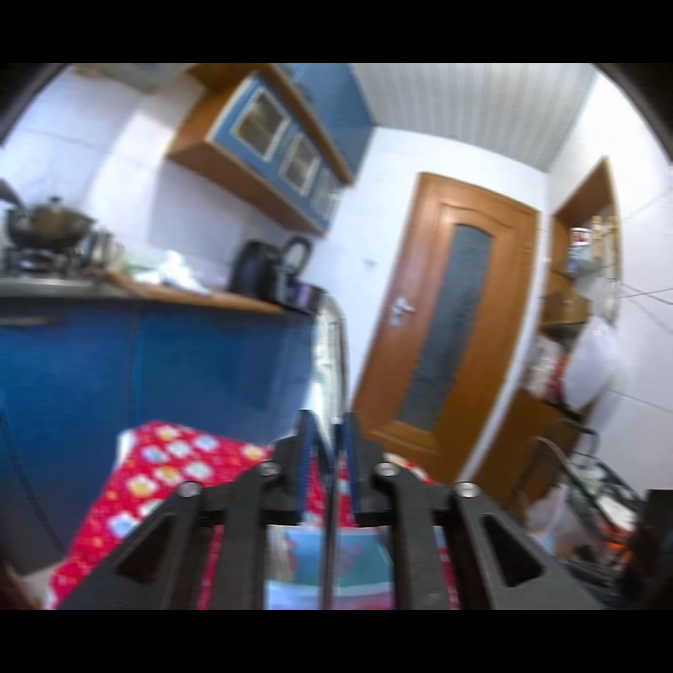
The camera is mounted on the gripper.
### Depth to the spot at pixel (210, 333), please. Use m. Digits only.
0.7

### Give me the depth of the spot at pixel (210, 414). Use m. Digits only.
0.8

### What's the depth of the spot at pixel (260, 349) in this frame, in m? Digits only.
1.0

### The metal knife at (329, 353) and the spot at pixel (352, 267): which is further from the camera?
spot at pixel (352, 267)

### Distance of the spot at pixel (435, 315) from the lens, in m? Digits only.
1.4

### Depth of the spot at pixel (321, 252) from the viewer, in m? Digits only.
1.6

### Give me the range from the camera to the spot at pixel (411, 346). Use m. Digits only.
1.5

